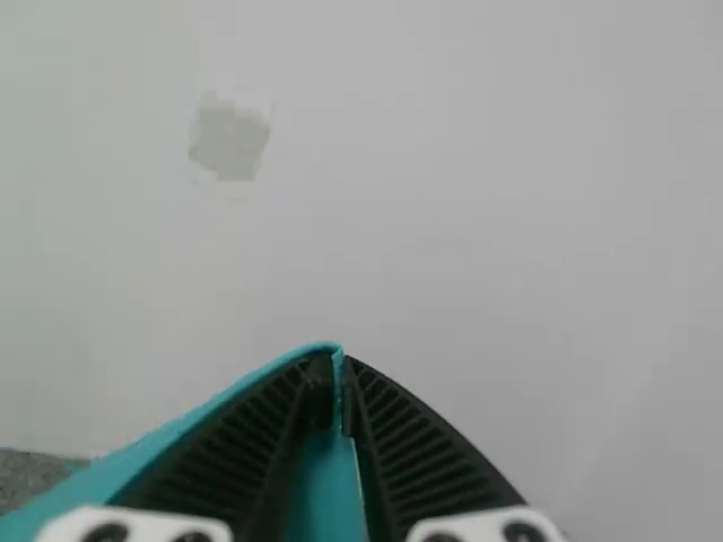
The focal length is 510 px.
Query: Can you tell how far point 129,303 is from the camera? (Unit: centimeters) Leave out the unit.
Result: 46.5
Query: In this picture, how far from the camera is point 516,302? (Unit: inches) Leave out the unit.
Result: 20.8
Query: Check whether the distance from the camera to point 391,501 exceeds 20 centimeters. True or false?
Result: False
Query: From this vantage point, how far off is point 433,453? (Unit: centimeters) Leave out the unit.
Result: 9.4
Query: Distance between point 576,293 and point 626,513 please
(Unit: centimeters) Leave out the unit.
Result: 34.1
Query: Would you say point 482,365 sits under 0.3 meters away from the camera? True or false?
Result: False
